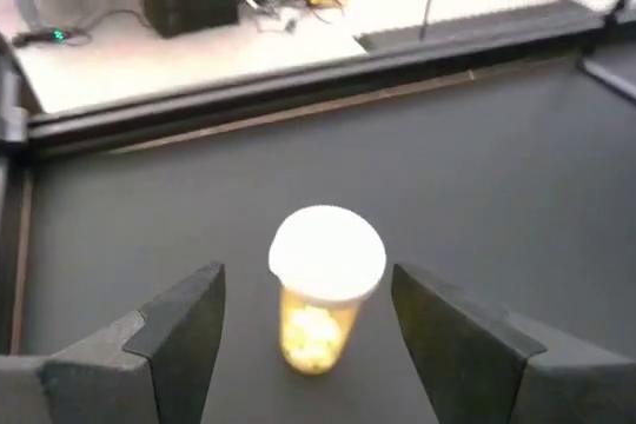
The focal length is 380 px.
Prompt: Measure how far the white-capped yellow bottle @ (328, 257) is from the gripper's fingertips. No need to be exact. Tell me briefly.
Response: roughly 1 cm

